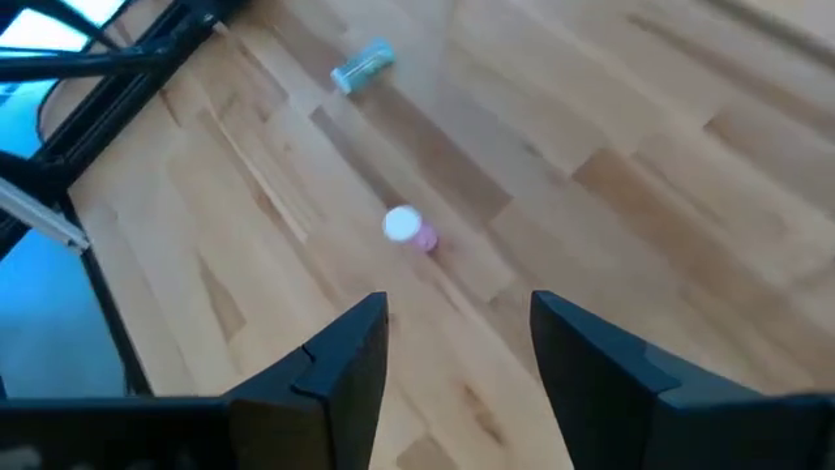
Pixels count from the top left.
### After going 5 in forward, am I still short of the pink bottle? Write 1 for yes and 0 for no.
1

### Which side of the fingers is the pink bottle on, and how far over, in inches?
1.0 in left

